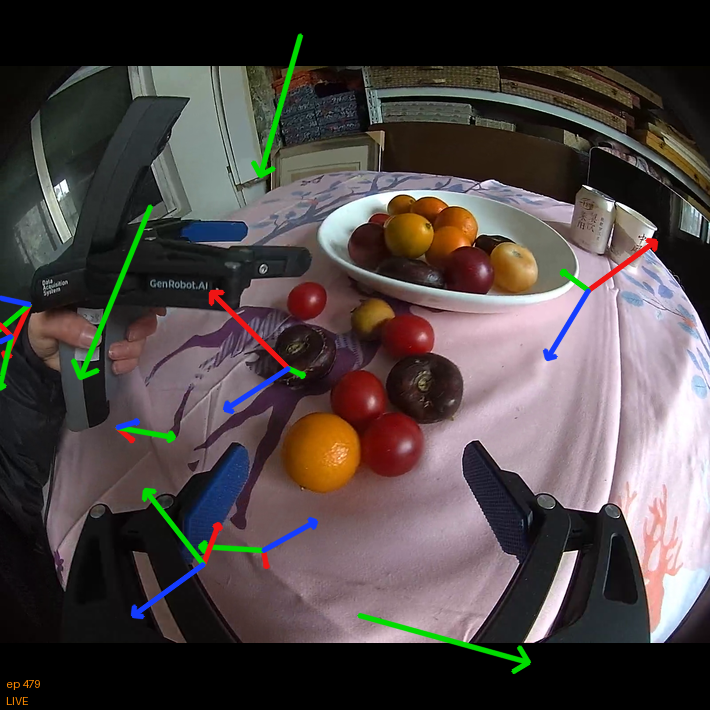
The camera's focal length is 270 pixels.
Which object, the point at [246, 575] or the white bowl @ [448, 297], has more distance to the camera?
the white bowl @ [448, 297]
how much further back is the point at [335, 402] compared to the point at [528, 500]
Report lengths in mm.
74 mm
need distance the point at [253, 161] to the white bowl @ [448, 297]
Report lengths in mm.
1566 mm
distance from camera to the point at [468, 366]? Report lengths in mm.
162 mm
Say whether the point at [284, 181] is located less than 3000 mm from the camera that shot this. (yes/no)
yes
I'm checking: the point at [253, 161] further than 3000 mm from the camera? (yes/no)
no
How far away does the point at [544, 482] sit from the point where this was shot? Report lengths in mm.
107 mm
